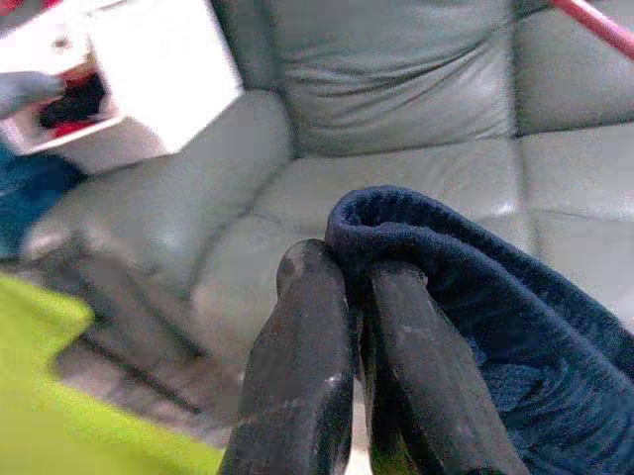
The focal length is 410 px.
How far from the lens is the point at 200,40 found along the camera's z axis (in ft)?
2.887

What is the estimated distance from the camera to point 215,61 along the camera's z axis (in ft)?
3.031

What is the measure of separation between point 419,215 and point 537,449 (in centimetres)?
7.1

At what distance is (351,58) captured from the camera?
855mm

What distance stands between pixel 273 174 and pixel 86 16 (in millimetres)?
451

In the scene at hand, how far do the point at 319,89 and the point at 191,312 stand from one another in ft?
1.801

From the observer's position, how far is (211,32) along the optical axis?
91.1cm

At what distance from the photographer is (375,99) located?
0.867 metres

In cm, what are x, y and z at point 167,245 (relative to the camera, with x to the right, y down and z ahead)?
(-26.4, 1.5, 69.4)

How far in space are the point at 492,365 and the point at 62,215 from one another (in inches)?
35.16

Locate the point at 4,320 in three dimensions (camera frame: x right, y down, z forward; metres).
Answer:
(-0.316, 0.083, 0.399)

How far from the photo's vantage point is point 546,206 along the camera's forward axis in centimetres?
63.0

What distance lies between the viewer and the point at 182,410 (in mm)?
995

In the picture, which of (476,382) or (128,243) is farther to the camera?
(128,243)

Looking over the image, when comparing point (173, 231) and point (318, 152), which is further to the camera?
point (318, 152)

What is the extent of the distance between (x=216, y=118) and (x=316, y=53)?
267 millimetres

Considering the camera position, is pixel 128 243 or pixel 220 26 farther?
pixel 220 26

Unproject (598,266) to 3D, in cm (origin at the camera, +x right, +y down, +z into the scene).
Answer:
(34.9, 3.7, 50.1)

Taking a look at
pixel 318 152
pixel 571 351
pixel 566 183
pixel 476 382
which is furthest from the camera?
pixel 318 152

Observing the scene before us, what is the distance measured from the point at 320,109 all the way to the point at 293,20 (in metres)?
0.199

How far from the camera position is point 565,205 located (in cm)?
62.0

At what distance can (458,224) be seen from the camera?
9.8 cm

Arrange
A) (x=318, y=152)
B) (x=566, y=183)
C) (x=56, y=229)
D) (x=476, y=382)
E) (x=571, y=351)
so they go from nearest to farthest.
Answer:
(x=476, y=382) → (x=571, y=351) → (x=566, y=183) → (x=56, y=229) → (x=318, y=152)
